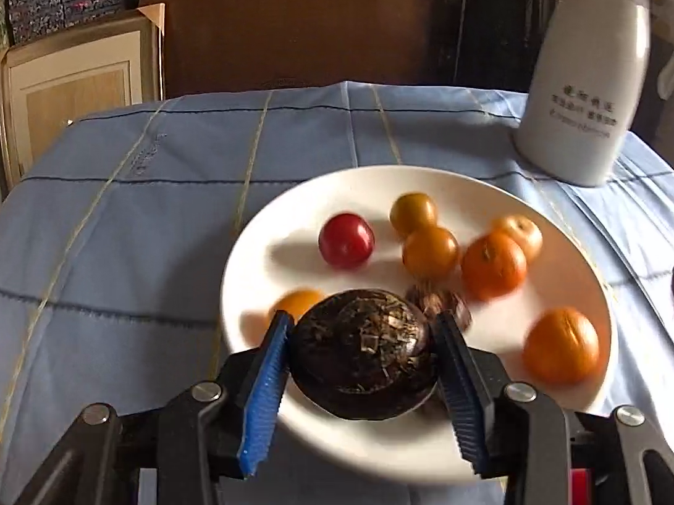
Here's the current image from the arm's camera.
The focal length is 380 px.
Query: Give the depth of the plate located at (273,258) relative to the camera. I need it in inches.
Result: It's about 9.9in away.
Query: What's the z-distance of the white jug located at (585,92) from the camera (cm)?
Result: 34.3cm or so.
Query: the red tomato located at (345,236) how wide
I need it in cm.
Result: 3.6cm wide.
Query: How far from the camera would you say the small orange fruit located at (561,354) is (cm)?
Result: Looks like 18.0cm.
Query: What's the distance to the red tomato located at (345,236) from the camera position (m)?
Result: About 0.246m from the camera.
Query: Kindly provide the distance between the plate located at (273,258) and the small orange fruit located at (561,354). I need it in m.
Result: Looks like 0.190m.
